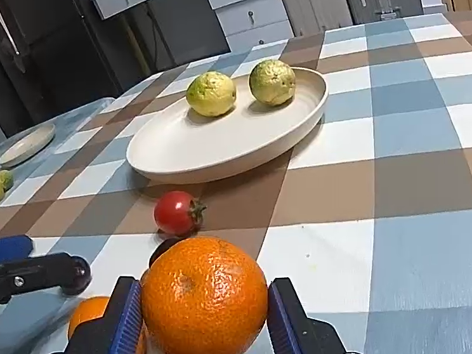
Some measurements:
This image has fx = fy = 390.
> Picture a shutter sliding down over the image from the top. Which gets covered first: the orange at (204, 289) or the tomato at (176, 212)?
the tomato
> Reading the picture as a north-up map, is the orange at (204, 289) further south than the tomato at (176, 212)?
yes
